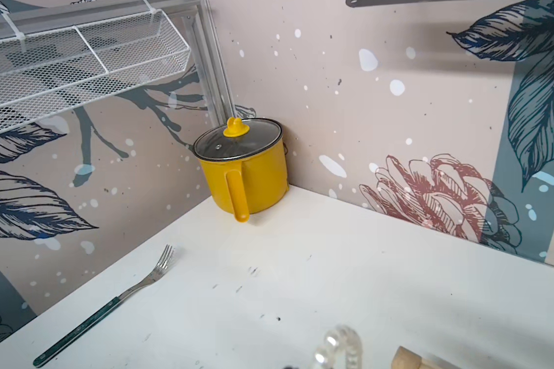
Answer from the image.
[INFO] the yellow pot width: 14.7 cm.
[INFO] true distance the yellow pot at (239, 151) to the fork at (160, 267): 22.2 cm.
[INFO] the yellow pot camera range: 57.3 cm.
